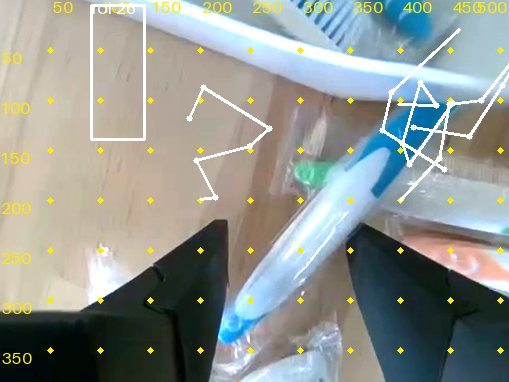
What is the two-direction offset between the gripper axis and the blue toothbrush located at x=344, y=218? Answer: Right 0.6 inches; up 0.5 inches
